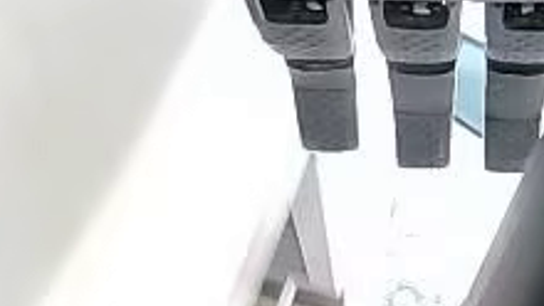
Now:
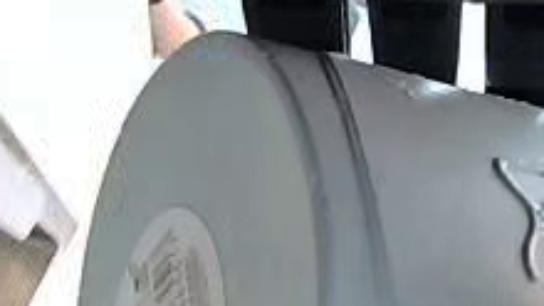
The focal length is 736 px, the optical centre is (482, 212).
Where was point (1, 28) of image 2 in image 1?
hidden
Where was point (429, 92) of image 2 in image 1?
moved
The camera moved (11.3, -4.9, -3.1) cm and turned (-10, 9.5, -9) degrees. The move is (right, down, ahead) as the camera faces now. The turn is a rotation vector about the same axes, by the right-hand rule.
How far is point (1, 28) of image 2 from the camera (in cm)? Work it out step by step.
In image 1: hidden, so can't triangulate
Estimated depth: about 30.9 cm
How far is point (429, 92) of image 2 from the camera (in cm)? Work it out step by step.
In image 1: it moved, so can't triangulate
Estimated depth: about 9.4 cm
